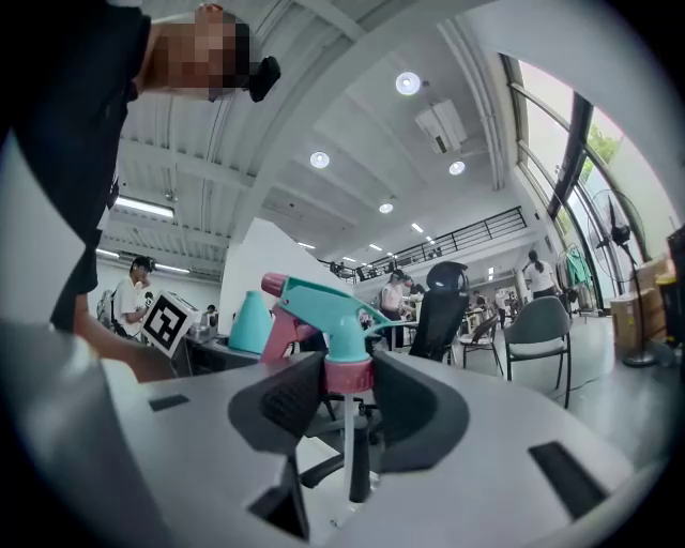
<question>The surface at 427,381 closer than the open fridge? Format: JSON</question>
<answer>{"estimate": null}</answer>
<question>Point to the bottle. Format: JSON</question>
<answer>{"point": [249, 320]}</answer>
<question>The surface at 314,356 or the surface at 271,378: which one is nearer the camera? Format: JSON</question>
<answer>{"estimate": "surface at 271,378"}</answer>
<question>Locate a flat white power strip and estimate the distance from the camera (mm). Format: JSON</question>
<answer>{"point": null, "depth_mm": null}</answer>
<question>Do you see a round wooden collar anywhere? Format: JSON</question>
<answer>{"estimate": false}</answer>
<question>Point to the pink collar, then give the depth in mm. Format: JSON</question>
<answer>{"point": [348, 375], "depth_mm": 94}</answer>
